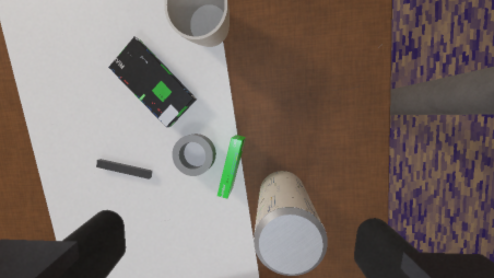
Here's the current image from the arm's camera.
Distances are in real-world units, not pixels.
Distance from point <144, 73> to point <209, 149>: 0.113 m
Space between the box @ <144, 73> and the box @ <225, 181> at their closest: 0.063 m
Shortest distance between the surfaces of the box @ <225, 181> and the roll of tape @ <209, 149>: 0.017 m
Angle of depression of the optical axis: 83°
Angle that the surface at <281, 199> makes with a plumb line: 0°
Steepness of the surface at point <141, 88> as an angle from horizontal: 0°
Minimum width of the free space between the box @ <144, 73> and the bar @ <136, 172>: 0.061 m
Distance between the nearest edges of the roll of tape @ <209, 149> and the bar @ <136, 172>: 0.038 m
